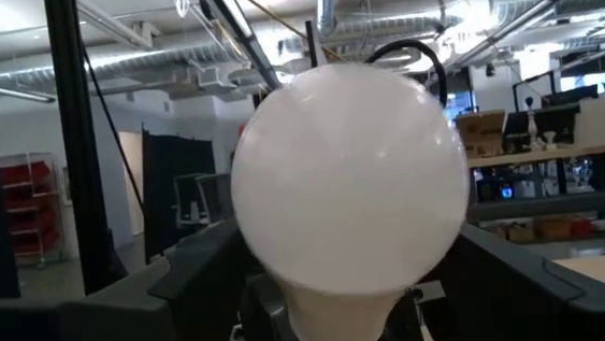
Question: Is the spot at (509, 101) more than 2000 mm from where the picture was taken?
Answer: Yes

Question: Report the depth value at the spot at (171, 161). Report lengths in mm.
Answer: About 4785 mm.

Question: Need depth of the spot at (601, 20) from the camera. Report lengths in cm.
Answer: About 432.1 cm from the camera.

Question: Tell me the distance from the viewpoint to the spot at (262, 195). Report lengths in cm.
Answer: The depth is 7.9 cm.

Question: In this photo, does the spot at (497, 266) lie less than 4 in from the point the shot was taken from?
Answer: Yes

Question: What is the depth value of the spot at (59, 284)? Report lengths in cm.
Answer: Somewhere near 394.9 cm.

